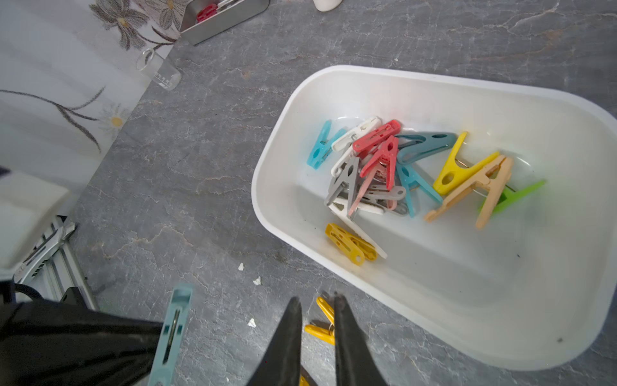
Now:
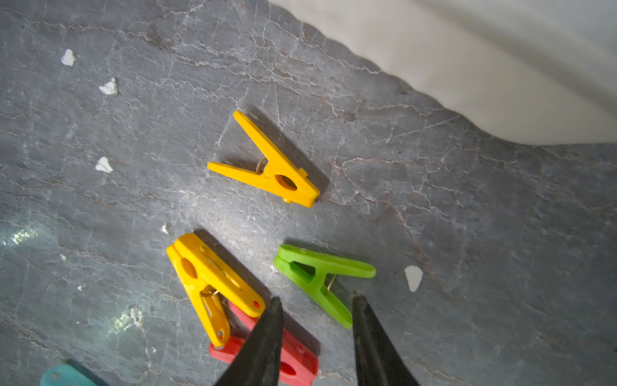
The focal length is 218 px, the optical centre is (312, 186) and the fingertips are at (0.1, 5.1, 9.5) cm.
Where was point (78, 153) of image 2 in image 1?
[240, 316]
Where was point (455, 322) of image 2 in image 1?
out of view
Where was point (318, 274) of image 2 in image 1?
out of view
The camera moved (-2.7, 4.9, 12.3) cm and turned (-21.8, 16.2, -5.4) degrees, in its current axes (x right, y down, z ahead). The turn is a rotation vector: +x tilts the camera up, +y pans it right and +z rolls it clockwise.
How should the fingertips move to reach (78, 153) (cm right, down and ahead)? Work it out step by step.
Match in image 1: (240, 316)
Lens distortion: small
Without the rotation = (240, 316) rotated by (21.8, -16.2, 5.4) degrees = (170, 221)
Disparity in x = 170 − 78 = 92 px
Pixels from centre = 170 − 312 = -142 px
Depth = (focal length × move right − pixels from centre × move ahead) / disparity = (218 × (-2.7) − (-142) × 12.3) / 92 = (-588.6 − (-1746.6)) / 92 = 1158 / 92 = 12.6 cm
Right of the camera = (x − centre x) × depth / focal length = (78 − 312) × 12.6 / 218 = -13.5 cm
Down from the camera = (y − centre y) × depth / focal length = (153 − 186) × 12.6 / 218 = -1.9 cm
Offset = (right, down, depth) − fingertips = (-13.5, -1.9, 12.6) − (0.1, 5.1, 9.5) = (-13.6, -7.0, 3.1) cm
Would the fingertips close on that exact spot? no
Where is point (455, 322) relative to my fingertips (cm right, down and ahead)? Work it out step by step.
Match in image 1: out of view, so can't triangulate
Estimated depth ≈ 10.9 cm
Right of the camera ≈ 7.1 cm
Down from the camera ≈ 6.3 cm
Offset = (right, down, depth) − fingertips = (7.1, 6.3, 10.9) − (0.1, 5.1, 9.5) = (7.0, 1.2, 1.4) cm
Would the fingertips close on that exact spot? no
